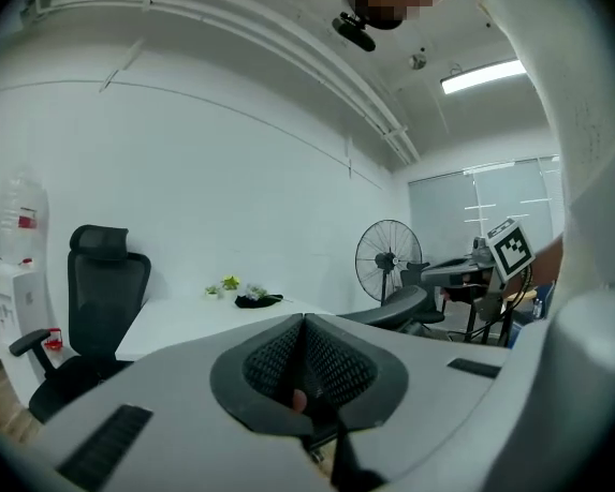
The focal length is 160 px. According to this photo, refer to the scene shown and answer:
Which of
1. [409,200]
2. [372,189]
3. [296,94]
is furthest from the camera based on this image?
[409,200]

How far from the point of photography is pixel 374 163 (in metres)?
2.48

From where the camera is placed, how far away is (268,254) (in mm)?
1262

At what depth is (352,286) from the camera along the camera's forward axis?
1.96 meters

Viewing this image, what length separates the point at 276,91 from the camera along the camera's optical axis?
1.29 meters

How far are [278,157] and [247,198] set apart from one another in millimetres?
516

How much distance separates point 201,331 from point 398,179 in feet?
11.96

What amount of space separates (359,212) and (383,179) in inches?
47.05

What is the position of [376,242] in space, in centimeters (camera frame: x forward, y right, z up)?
(163.9, 72.4, 2.9)

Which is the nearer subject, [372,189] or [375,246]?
[375,246]

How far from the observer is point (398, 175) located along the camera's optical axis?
2.86 meters

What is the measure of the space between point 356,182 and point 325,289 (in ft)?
4.87

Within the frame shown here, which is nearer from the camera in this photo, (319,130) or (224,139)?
(224,139)

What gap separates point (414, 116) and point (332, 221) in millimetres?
3216

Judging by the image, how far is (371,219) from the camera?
229.0 centimetres

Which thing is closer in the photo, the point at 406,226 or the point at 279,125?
the point at 279,125

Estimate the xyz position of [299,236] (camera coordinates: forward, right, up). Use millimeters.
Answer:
(1455, -68, 87)

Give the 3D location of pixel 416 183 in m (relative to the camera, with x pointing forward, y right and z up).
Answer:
(2.611, 2.079, 1.148)

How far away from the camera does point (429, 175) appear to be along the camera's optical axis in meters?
2.41

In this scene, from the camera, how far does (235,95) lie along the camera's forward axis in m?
1.02

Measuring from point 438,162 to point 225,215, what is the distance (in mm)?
3458

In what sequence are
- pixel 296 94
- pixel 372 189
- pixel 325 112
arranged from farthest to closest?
pixel 372 189, pixel 325 112, pixel 296 94

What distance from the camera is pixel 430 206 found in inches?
95.71
